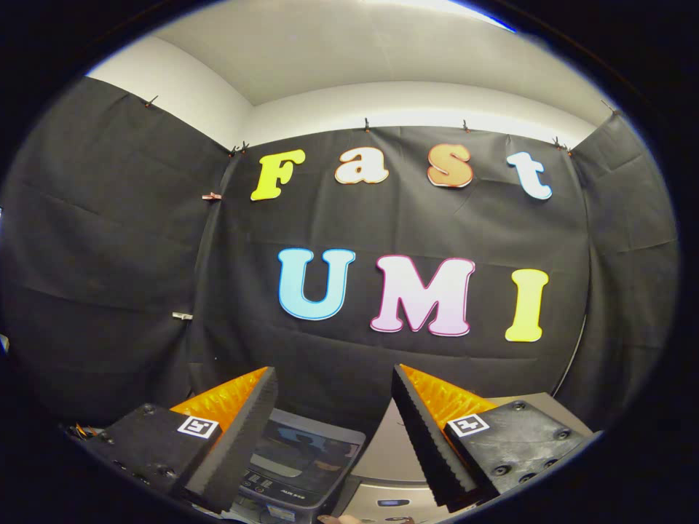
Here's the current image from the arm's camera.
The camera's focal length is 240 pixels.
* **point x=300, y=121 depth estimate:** 1727 millimetres
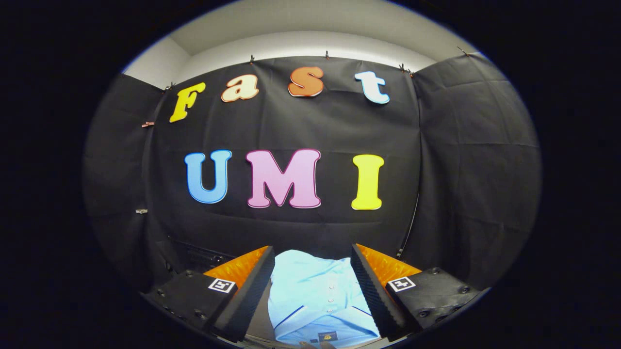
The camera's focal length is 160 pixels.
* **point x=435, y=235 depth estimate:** 546 millimetres
